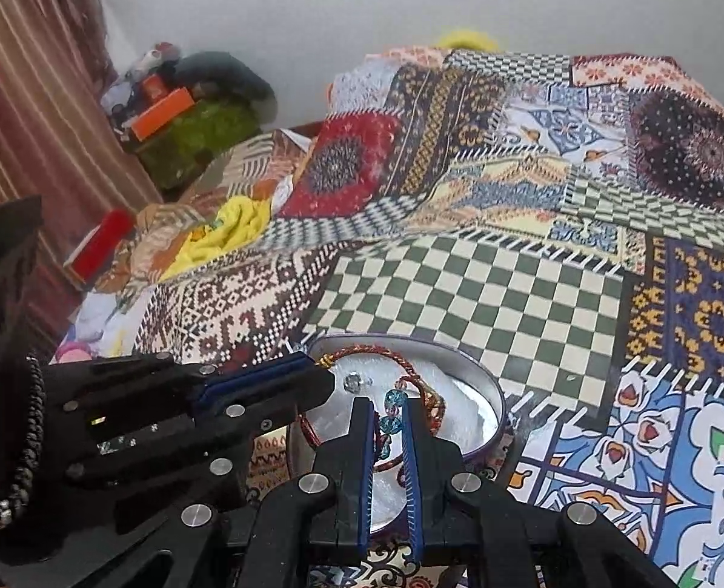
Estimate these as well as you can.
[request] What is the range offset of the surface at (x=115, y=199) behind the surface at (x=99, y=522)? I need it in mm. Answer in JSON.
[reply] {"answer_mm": 1458}
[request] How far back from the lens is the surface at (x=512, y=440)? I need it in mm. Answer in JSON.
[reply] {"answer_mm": 166}
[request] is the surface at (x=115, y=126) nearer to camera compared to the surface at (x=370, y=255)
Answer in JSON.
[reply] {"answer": false}
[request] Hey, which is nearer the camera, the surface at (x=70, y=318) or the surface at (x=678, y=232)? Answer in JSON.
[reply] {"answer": "surface at (x=678, y=232)"}
